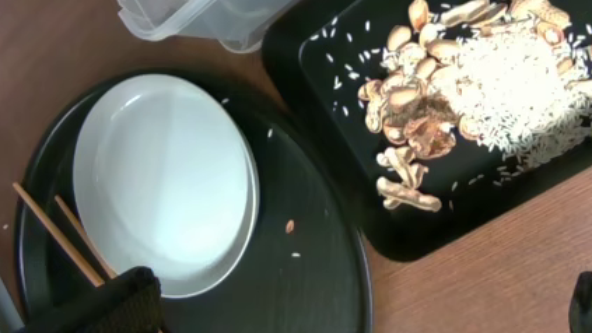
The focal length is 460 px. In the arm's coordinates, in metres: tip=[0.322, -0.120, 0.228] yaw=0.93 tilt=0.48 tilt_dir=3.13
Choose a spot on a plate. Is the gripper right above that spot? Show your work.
Plate: pixel (165, 183)
Spot straight below the gripper: (463, 164)
Gap right in the picture ≈ -0.256 m
Gap up in the picture ≈ -0.028 m
Picture right, in the arm's axes = (cos(yaw), sin(yaw)) = (cos(0.93), sin(0.93)) = (0.598, 0.802)
Picture up, in the arm's axes = (-sin(yaw), cos(yaw)) = (-0.802, 0.598)
Move = gap right × picture right + gap up × picture up = -0.256 × (0.598, 0.802) + (-0.028) × (-0.802, 0.598) = (-0.131, -0.222) m
Target = tip + move = (0.322, -0.120) + (-0.131, -0.222) = (0.191, -0.342) m
Distance to move = √((-0.131)² + (-0.222)²) = 0.258 m
Lined up (within 0.02 m)? 0.258 ≥ 0.02, so no
